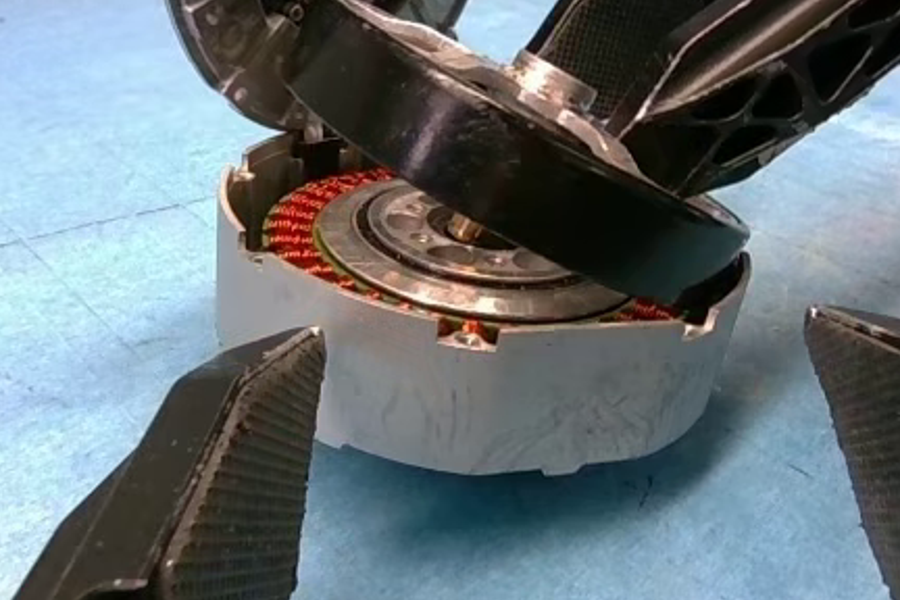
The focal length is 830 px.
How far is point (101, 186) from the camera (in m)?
0.212
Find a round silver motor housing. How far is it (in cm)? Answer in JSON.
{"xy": [559, 396], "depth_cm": 11.6}
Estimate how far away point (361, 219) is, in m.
0.135
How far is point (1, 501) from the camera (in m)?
0.127
